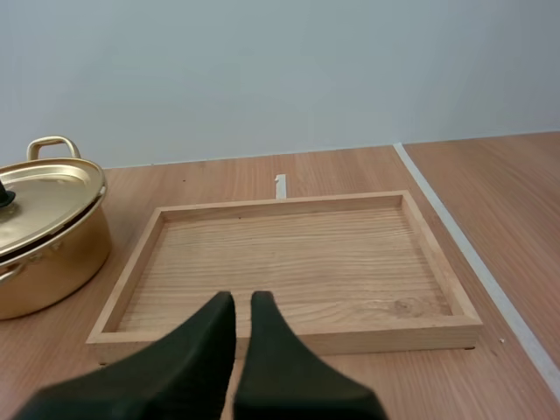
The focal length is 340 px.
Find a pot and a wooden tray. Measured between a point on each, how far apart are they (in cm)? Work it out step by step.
Pot: pixel (55, 240), depth ≈ 25.2 cm
Wooden tray: pixel (359, 275), depth ≈ 27.4 cm
Offset across the image ≈ 23.4 cm
Depth offset = 27.4 − 25.2 = 2.2 cm
Straight-line distance = √(offset across the image² + depth offset²) = √(23.4² + 2.2²) = 23.5 cm
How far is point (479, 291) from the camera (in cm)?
25.8
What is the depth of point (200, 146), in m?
0.473
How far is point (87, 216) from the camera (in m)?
0.274
